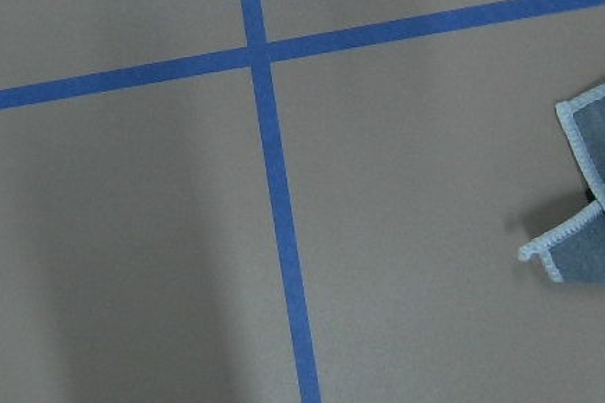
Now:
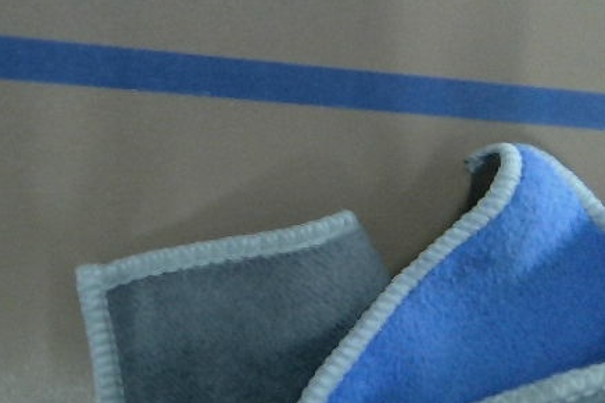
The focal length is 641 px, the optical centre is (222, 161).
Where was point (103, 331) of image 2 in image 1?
[575, 135]
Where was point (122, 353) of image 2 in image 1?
[588, 145]
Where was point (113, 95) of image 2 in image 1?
[552, 14]
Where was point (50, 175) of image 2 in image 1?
[529, 61]
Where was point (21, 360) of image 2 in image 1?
[533, 159]
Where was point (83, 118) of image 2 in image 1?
[540, 29]
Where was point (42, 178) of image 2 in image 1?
[526, 63]
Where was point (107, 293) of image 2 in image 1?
[573, 115]
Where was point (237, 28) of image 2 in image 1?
out of view
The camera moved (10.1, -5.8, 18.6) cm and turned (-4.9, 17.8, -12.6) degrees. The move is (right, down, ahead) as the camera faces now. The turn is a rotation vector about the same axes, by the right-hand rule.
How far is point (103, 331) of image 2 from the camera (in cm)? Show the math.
Same point in image 1: (575, 135)
Lens distortion: small
With the camera's turn undone = (575, 135) rotated by (4.9, -17.8, 12.6) degrees = (352, 135)
Parallax in x = 352 - 103 = 249 px
Pixels from centre = 352 - 222 = 130 px
Depth = (focal length * move right - pixels from centre * move ahead) / parallax = (641 * 10.1 - 130 * 18.6) / 249 = (6474.1 - 2418) / 249 = 4056.1 / 249 = 16.3 cm
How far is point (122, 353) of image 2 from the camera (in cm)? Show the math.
Same point in image 1: (588, 145)
Lens distortion: small
With the camera's turn undone = (588, 145) rotated by (4.9, -17.8, 12.6) degrees = (360, 146)
Parallax in x = 360 - 122 = 238 px
Pixels from centre = 360 - 222 = 138 px
Depth = (focal length * move right - pixels from centre * move ahead) / parallax = (641 * 10.1 - 138 * 18.6) / 238 = (6474.1 - 2566.8) / 238 = 3907.3 / 238 = 16.4 cm
